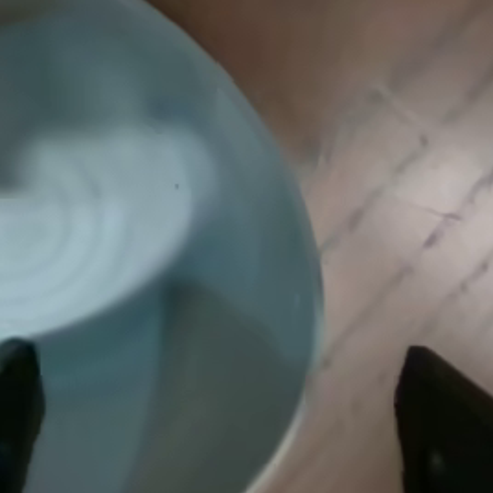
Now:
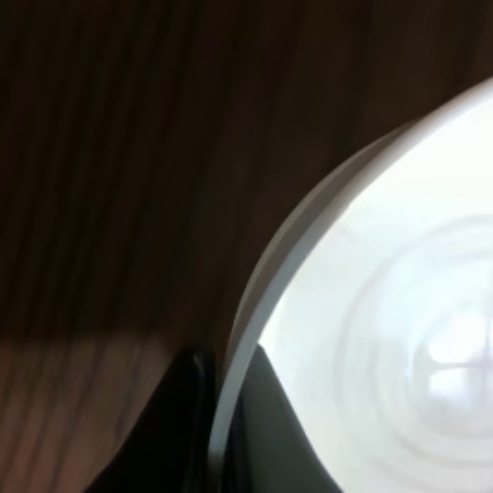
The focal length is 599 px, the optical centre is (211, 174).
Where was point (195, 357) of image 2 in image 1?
on the gripper
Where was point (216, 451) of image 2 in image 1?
on the gripper
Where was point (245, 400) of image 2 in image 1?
on the gripper
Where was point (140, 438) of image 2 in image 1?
on the gripper
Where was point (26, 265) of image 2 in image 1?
out of view
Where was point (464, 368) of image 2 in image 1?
out of view
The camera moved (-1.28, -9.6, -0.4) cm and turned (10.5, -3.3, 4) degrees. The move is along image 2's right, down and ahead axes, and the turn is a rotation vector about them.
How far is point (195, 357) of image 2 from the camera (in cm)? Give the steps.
In image 1: it moves with the camera, so can't triangulate
Depth: about 8.6 cm
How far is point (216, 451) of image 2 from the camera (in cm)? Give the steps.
In image 1: it moves with the camera, so can't triangulate
Depth: about 6.8 cm
